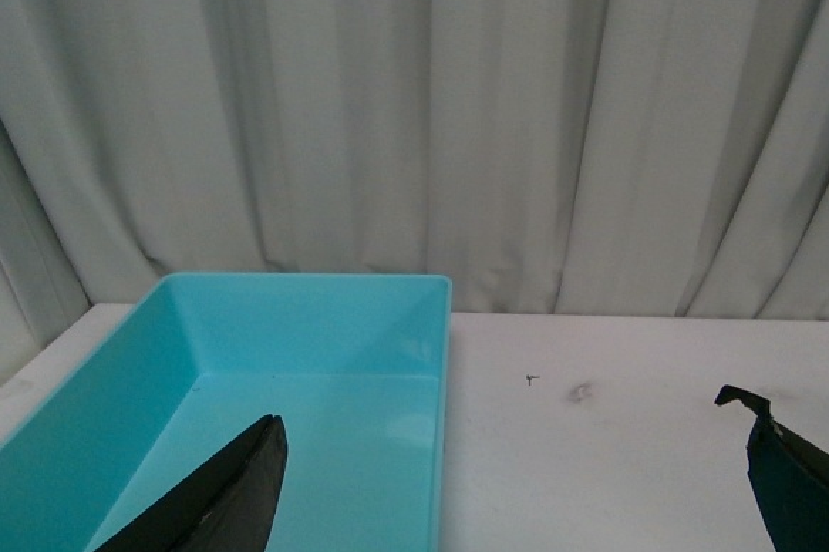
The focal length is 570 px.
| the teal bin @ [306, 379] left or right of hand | Left. |
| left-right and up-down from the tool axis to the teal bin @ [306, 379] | Left 0.142m / down 0.248m. |
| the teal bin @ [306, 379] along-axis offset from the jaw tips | 0.330m. |
